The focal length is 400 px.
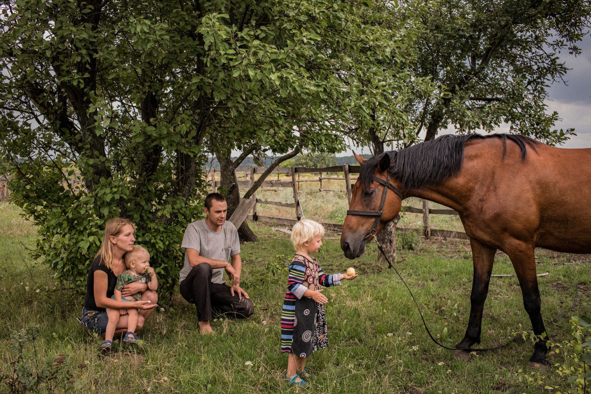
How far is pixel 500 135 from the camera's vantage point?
3688 mm

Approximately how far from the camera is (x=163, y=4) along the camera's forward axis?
13.6ft

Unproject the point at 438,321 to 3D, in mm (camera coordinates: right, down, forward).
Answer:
(1537, 1338, 4344)

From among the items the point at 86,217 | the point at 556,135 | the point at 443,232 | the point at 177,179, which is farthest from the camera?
the point at 443,232

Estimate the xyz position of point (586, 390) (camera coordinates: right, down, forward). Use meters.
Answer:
(1.54, 1.02, 2.13)

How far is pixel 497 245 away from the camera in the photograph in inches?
140

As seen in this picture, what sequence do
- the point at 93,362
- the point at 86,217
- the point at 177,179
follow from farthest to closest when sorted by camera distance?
the point at 177,179
the point at 86,217
the point at 93,362

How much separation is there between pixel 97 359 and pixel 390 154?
9.83ft

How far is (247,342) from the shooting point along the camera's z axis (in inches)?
145

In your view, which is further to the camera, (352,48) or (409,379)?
(352,48)

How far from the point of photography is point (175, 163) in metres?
4.96

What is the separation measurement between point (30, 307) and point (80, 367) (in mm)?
2139

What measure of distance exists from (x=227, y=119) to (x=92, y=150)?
157 centimetres

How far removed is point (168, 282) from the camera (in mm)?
4832

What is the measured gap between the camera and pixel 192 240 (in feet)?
13.9

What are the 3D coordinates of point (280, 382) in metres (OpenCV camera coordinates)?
(-0.11, 1.35, 2.93)

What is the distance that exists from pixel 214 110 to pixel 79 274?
91.1 inches

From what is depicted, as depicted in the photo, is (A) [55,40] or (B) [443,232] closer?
(A) [55,40]

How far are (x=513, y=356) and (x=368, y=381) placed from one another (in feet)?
5.02

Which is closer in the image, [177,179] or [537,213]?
[537,213]

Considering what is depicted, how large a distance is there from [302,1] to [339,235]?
734 cm

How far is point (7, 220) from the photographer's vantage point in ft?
38.6

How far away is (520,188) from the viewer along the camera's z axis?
3.41 meters
